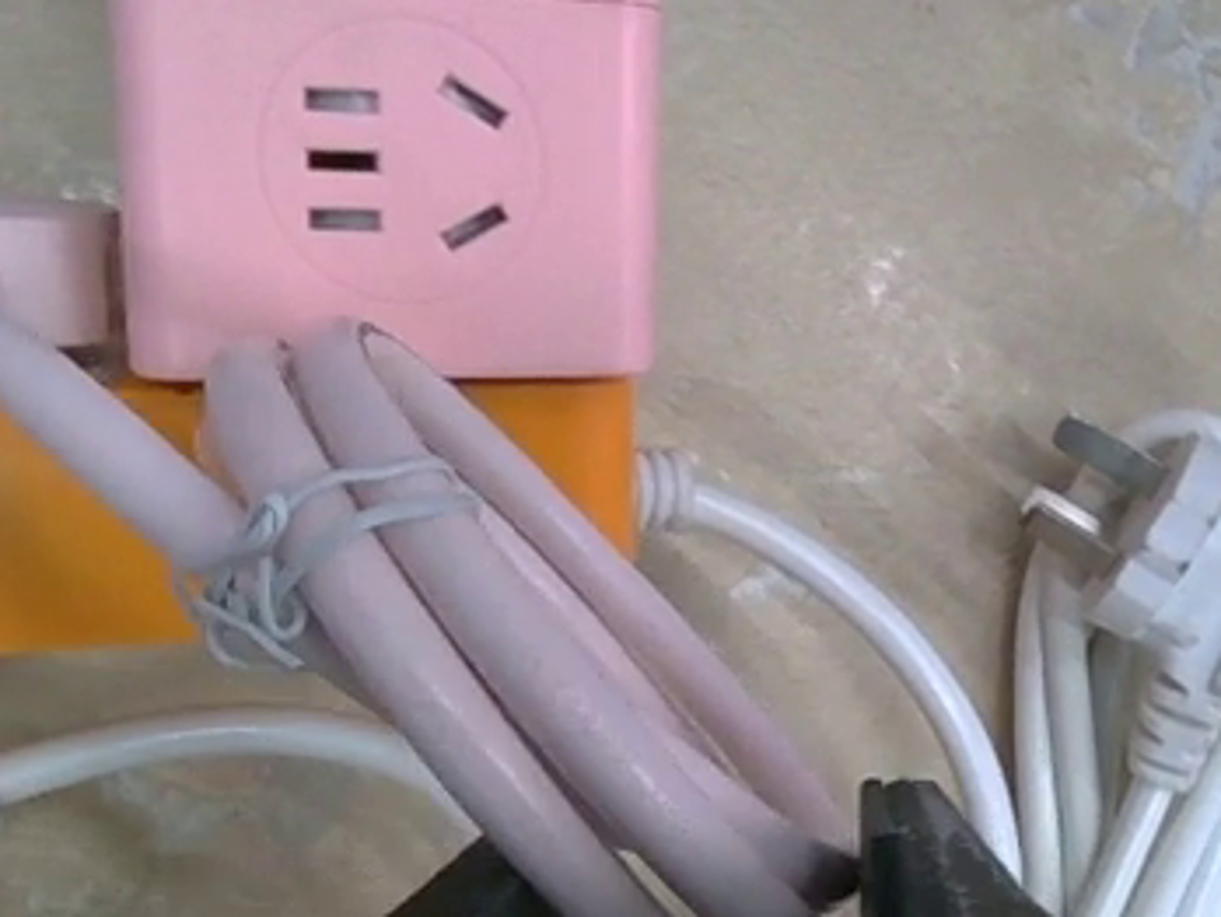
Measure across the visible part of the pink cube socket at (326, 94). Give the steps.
Physical span ≈ 5.6 cm
Edge pixels: (117, 94), (655, 94)
Span in pixels = 655 - 117 = 538 px
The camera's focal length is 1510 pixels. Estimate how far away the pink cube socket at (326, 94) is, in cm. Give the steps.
Distance = focal length × physical span / span in pixels = 1510 × 5.6 / 538 = 15.7 cm
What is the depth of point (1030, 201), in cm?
26.7
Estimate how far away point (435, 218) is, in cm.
16.3
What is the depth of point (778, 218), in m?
0.25
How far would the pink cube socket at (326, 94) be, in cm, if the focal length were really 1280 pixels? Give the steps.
Distance = focal length × physical span / span in pixels = 1280 × 5.6 / 538 = 13.3 cm
